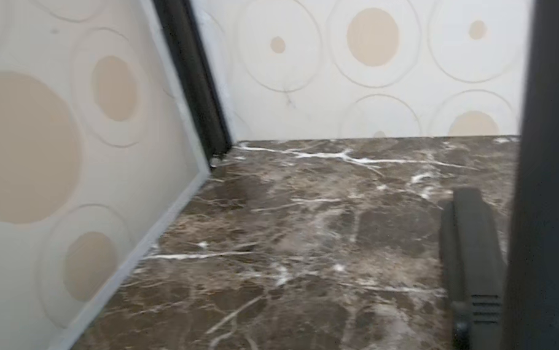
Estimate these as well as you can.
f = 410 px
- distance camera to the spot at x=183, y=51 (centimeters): 50.4
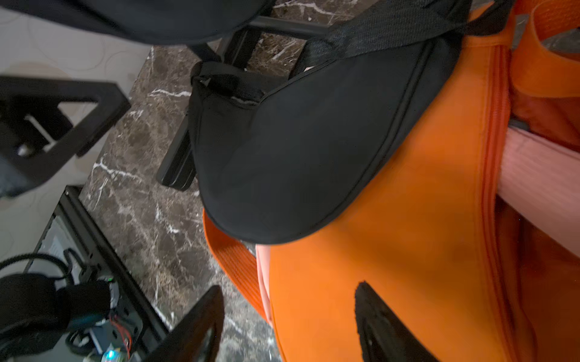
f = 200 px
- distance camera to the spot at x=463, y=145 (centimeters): 13.3
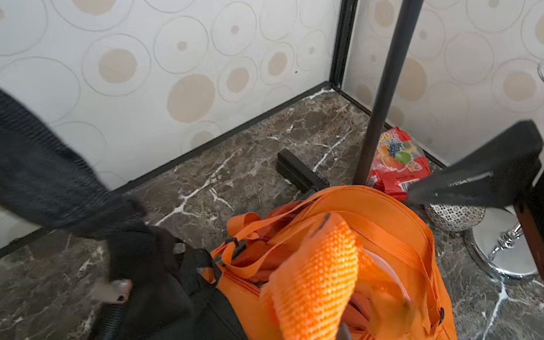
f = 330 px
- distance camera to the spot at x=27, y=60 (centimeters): 49.6
